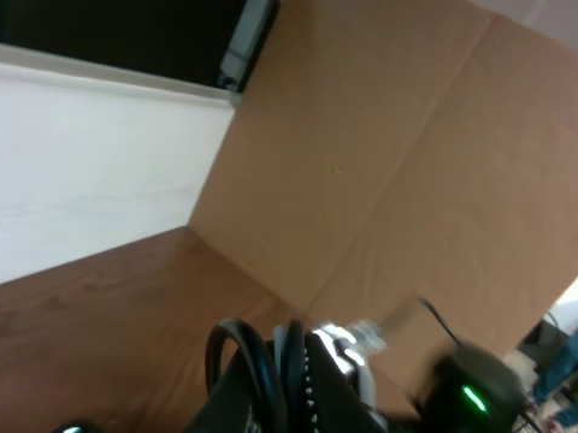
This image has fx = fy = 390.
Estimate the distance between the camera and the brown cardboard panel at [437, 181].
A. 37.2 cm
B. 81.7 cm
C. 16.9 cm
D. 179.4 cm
B

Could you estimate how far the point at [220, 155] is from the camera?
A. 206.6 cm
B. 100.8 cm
B

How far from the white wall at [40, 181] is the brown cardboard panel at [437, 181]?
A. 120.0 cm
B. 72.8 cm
B

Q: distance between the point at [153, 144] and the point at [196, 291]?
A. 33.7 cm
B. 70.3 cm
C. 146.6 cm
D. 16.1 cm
A

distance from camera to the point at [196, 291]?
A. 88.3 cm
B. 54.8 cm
A

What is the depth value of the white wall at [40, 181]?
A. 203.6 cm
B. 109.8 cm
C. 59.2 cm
C

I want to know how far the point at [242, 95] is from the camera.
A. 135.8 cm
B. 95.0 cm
B

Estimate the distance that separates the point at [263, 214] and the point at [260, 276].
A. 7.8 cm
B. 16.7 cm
B

